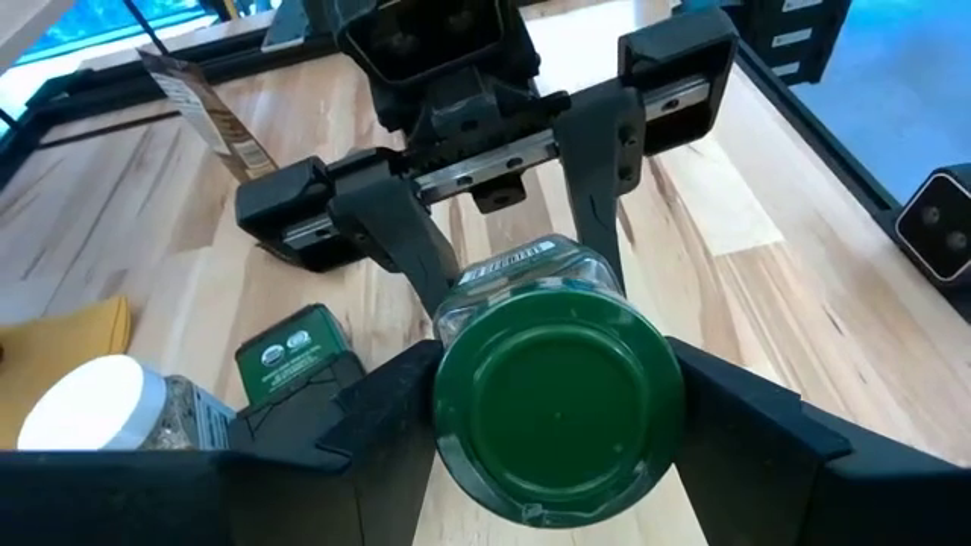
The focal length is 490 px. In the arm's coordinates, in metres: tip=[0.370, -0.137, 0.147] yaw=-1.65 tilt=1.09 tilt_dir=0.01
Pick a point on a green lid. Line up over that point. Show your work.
Green lid: pixel (556, 396)
Where the gripper would land: (535, 363)
Offset right in the image ≈ 0.004 m
Offset up in the image ≈ -0.018 m
Image right, in the arm's axes = (cos(yaw), sin(yaw)) = (cos(-1.65), sin(-1.65)) = (-0.079, -0.997)
Image up, in the arm's axes = (-sin(yaw), cos(yaw)) = (0.997, -0.079)
Move = offset right × image right + offset up × image up = 0.004 × (-0.079, -0.997) + (-0.018) × (0.997, -0.079) = (-0.018, -0.003) m
New position = tip + move = (0.370, -0.137) + (-0.018, -0.003) = (0.352, -0.140) m
Distance to move = √((-0.018)² + (-0.003)²) = 0.018 m
Lined up already (within 0.02 m)? 0.018 < 0.02, so yes
